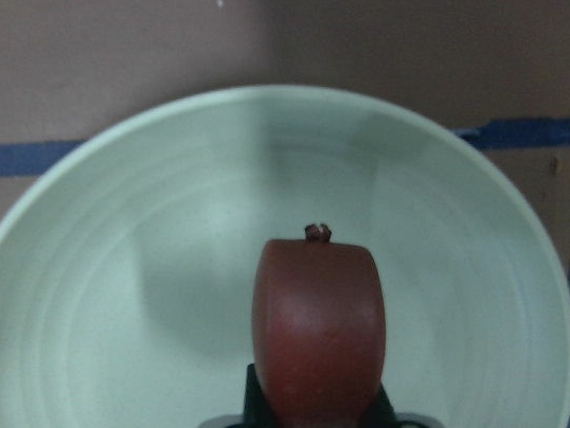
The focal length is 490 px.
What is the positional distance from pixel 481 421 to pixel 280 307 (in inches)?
4.50

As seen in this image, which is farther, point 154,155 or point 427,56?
point 427,56

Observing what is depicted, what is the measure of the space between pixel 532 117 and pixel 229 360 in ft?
0.443

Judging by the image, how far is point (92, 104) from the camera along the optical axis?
0.152 meters

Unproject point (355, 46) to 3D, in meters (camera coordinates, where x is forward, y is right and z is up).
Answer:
(0.157, 0.022, 0.053)

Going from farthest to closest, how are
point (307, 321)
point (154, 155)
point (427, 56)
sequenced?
1. point (427, 56)
2. point (154, 155)
3. point (307, 321)

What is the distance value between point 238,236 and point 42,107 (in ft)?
0.240

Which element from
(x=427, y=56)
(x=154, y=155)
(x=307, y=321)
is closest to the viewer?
(x=307, y=321)

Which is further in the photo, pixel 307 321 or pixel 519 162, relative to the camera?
pixel 519 162

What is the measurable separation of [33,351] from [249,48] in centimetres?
12.0

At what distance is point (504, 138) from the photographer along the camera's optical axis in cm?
17.1

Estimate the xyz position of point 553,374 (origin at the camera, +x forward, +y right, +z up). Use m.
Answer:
(0.170, 0.092, -0.055)

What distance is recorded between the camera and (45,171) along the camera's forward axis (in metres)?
0.155

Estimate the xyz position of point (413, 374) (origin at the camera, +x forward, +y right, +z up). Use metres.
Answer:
(0.185, 0.048, -0.060)

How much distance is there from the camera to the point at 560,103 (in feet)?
0.559

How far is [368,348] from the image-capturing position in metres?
0.119

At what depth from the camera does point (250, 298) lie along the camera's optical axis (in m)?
0.170

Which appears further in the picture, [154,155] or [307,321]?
[154,155]

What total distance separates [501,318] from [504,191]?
2.06 inches

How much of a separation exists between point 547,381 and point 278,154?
12.3 cm

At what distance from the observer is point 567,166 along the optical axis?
0.579 feet

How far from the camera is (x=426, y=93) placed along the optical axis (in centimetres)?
16.4

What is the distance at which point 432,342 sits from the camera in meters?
0.182
